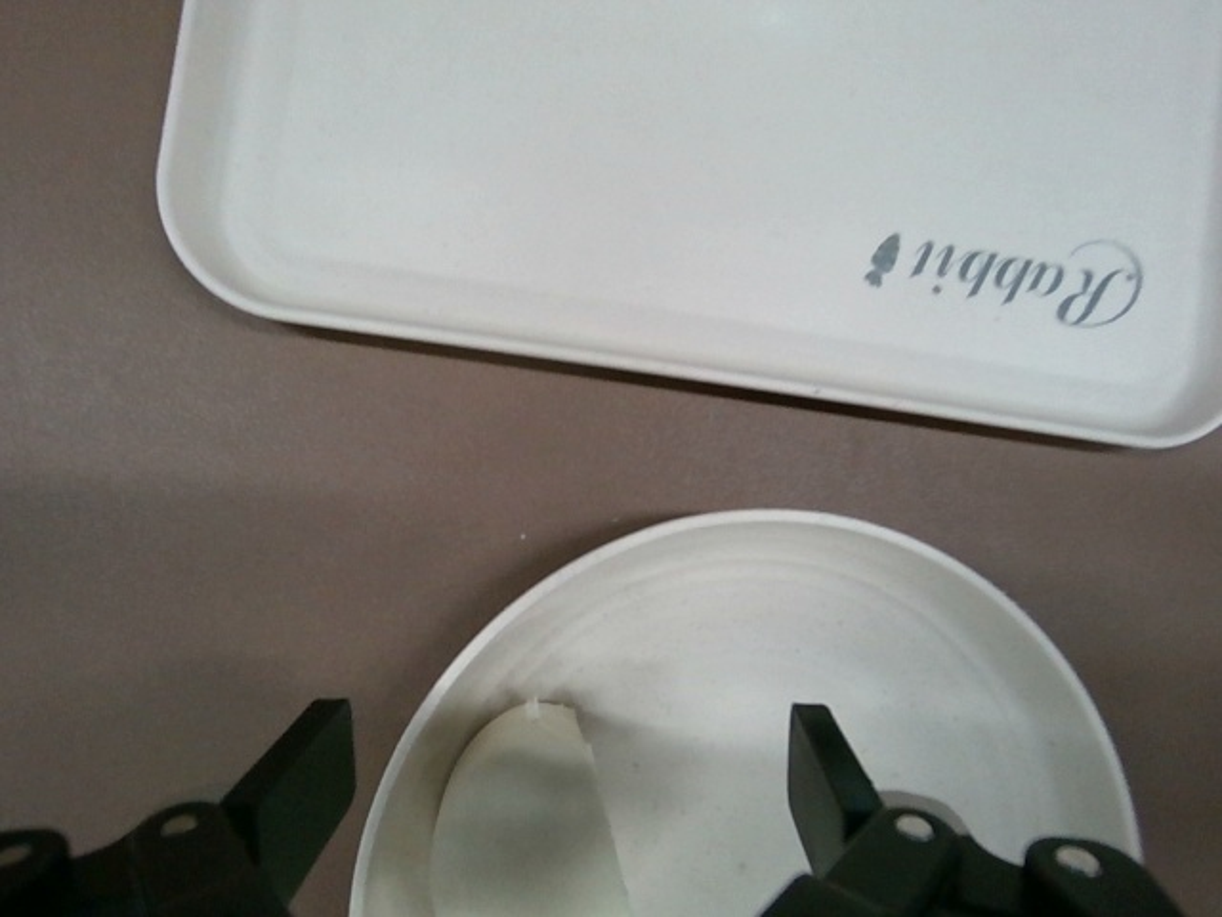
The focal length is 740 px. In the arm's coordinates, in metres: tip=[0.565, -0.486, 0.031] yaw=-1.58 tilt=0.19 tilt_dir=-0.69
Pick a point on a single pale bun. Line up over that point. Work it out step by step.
Single pale bun: pixel (526, 814)
Going straight down, the gripper lands at: (567, 731)
Gap right in the image: about -0.011 m
Gap up in the image: about -0.014 m
Image right, in the arm's axes = (cos(yaw), sin(yaw)) = (cos(-1.58), sin(-1.58)) = (-0.009, -1.000)
Image up, in the arm's axes = (-sin(yaw), cos(yaw)) = (1.000, -0.009)
Move = gap right * image right + gap up * image up = -0.011 * (-0.009, -1.000) + (-0.014) * (1.000, -0.009) = (-0.014, 0.011) m
New position = tip + move = (0.565, -0.486) + (-0.014, 0.011) = (0.551, -0.475) m
Distance to move = sqrt((-0.014)^2 + 0.011^2) = 0.018 m
Lined up before moving (within 0.02 m)? 0.018 < 0.02, so yes
